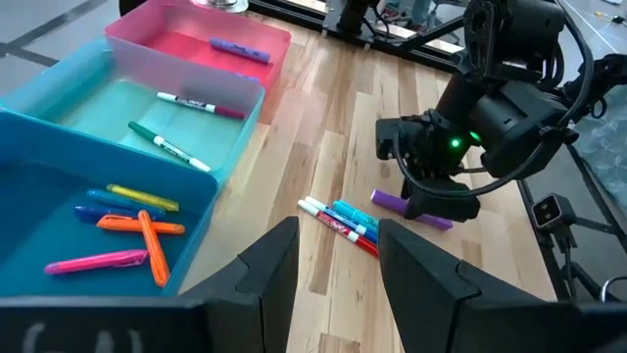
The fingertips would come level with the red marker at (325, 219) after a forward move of 276 millimeters.
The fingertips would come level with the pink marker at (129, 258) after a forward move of 178 millimeters.
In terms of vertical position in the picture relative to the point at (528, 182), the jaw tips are further down.
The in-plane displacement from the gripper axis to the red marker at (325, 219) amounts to 2 millimeters to the right and 135 millimeters down.
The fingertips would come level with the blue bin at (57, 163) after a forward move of 255 millimeters.
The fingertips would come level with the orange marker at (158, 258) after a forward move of 184 millimeters.
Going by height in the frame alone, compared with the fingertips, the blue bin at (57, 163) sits higher.
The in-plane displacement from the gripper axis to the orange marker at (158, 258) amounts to 175 millimeters to the left and 134 millimeters down.
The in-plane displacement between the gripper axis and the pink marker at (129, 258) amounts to 201 millimeters to the left and 131 millimeters down.
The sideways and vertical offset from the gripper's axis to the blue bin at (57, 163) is 314 millimeters to the left and 53 millimeters down.
